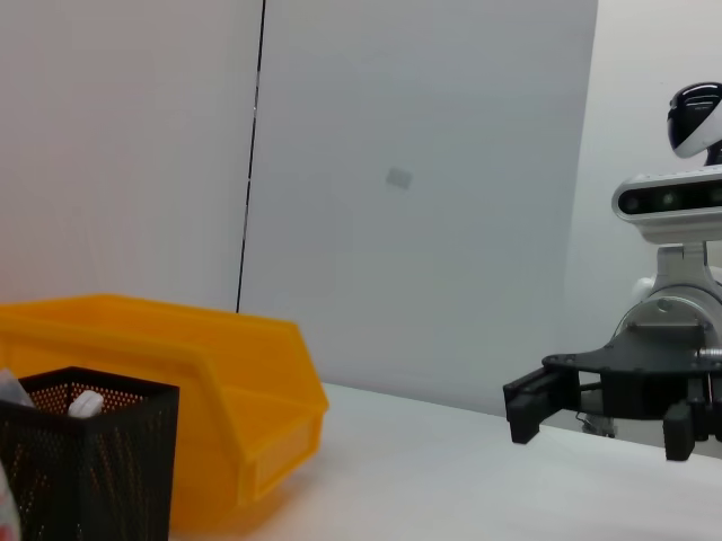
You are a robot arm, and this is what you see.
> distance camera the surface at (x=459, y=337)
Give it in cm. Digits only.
81.6
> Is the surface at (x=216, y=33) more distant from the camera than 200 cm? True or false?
False
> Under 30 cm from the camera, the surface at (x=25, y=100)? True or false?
False
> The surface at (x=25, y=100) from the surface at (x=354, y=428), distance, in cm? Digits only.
41.4
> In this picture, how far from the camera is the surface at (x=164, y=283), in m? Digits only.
0.747
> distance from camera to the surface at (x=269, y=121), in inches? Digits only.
34.2
